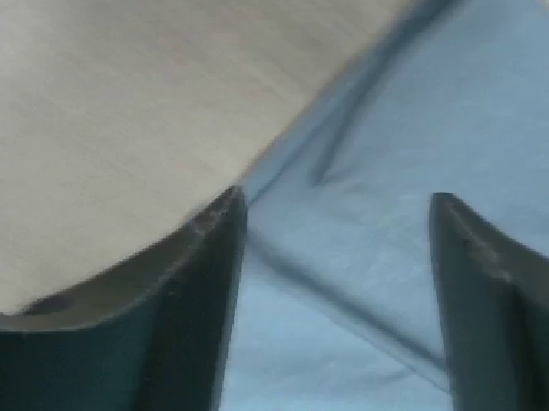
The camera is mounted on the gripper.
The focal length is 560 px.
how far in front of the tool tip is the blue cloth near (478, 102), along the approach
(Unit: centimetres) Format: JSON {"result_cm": 6.3}
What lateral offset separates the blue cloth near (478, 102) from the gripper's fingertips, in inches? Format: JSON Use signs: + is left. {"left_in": -2.0}
